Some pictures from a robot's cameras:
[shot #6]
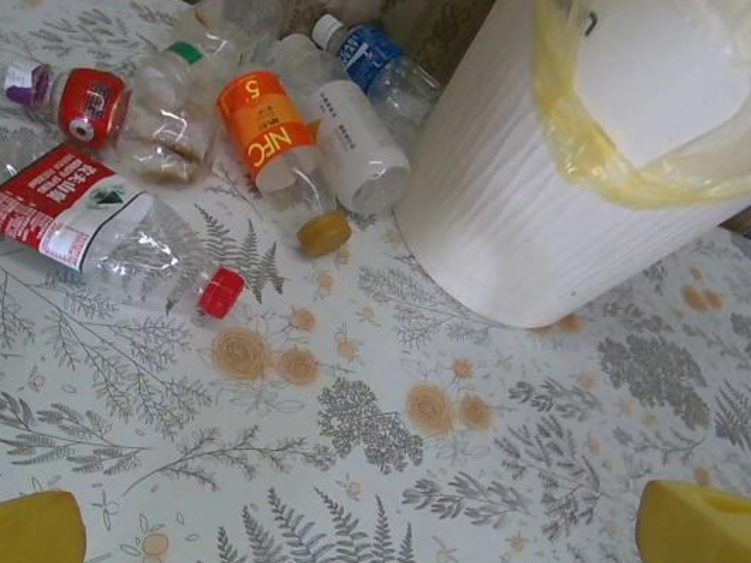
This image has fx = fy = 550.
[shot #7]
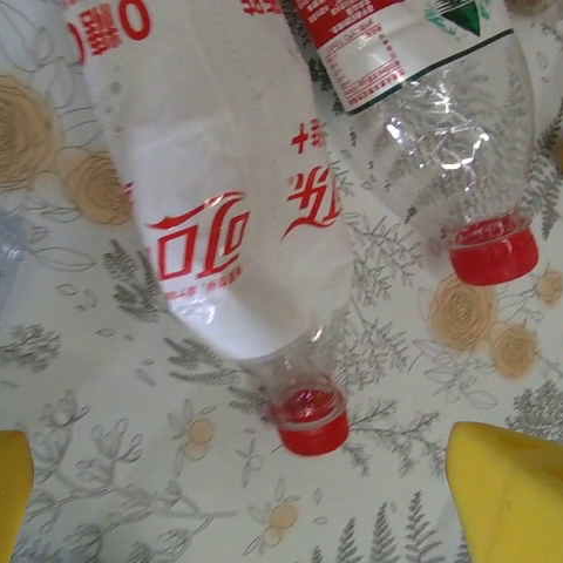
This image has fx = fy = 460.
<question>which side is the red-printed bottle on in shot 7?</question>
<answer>Right.</answer>
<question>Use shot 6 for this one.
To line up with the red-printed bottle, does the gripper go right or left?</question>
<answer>Left.</answer>
